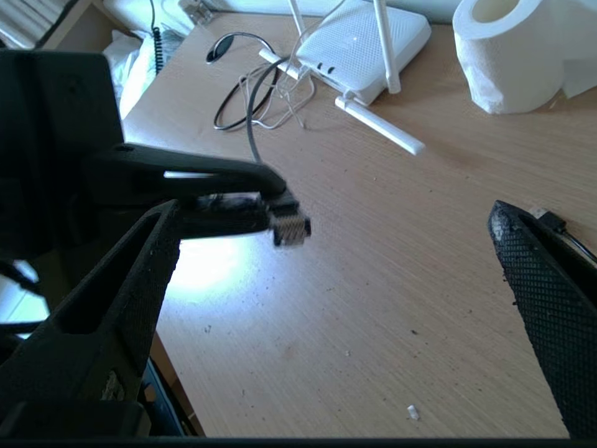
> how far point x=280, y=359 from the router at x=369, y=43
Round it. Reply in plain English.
It's about 16 in.
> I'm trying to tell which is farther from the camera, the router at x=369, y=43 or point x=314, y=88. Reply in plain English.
Point x=314, y=88 sits farther back.
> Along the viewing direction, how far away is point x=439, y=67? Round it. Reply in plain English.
18 in, roughly.
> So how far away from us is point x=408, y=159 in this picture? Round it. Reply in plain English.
Close to 17 in.
